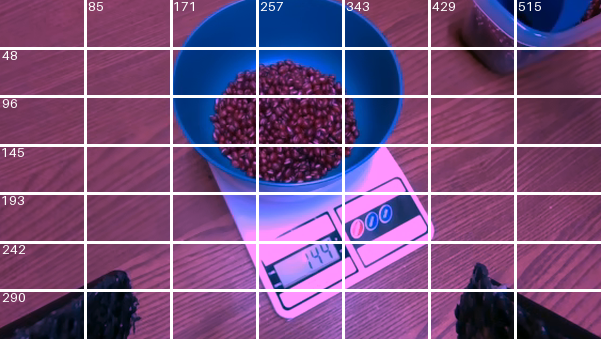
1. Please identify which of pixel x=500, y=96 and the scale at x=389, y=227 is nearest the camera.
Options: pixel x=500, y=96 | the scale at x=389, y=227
the scale at x=389, y=227
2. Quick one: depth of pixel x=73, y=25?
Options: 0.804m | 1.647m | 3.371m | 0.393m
0.393m
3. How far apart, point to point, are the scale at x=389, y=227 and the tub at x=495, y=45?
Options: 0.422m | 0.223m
0.223m
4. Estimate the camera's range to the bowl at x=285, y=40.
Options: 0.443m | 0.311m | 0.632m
0.311m
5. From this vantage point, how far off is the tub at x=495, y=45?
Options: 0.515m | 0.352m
0.352m
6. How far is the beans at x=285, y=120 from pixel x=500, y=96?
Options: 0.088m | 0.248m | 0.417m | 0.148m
0.248m
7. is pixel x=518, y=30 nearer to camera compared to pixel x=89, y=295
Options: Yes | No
No
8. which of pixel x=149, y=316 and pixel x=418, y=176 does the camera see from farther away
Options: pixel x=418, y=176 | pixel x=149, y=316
pixel x=418, y=176
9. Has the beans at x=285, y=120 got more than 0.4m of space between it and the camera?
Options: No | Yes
No
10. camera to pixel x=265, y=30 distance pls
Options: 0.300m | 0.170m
0.300m
